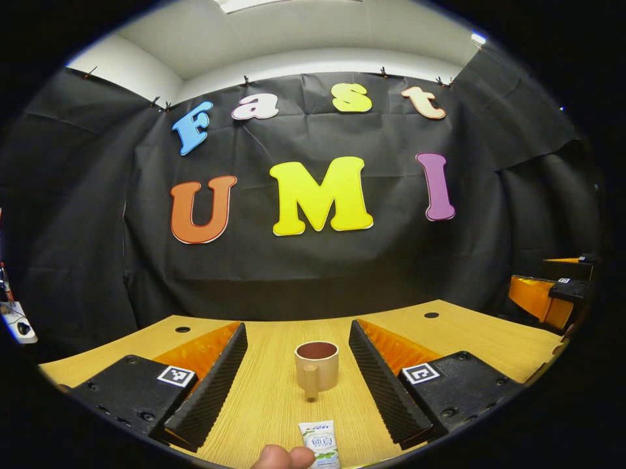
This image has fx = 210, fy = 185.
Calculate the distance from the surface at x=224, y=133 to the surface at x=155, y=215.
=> 46.3 centimeters.
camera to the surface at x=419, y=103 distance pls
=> 71.6 centimeters.
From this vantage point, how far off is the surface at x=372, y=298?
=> 68.2 centimeters.
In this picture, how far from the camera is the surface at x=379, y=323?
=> 55.3 centimeters.
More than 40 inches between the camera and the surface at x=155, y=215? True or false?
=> False.
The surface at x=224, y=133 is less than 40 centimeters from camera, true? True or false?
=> False.
